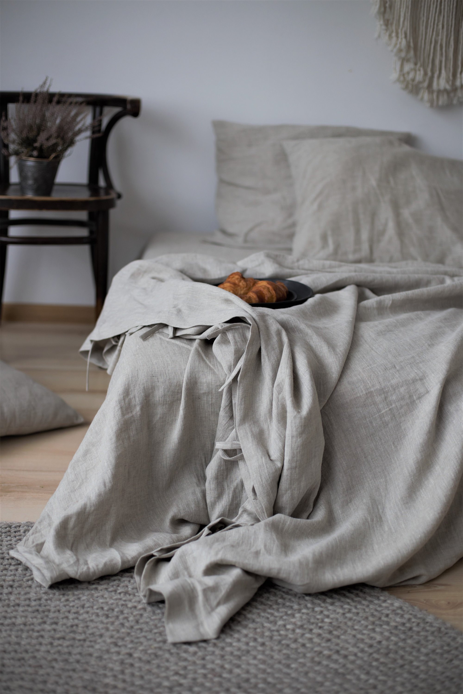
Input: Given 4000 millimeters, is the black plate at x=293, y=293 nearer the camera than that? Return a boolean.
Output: True
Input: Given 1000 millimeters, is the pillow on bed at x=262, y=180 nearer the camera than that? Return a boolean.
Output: False
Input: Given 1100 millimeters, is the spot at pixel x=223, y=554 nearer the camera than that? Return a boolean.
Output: False
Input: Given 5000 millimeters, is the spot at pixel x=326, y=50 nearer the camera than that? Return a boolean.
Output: True
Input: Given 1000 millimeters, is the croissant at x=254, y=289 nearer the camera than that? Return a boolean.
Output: False
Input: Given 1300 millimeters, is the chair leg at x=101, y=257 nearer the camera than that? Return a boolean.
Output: False
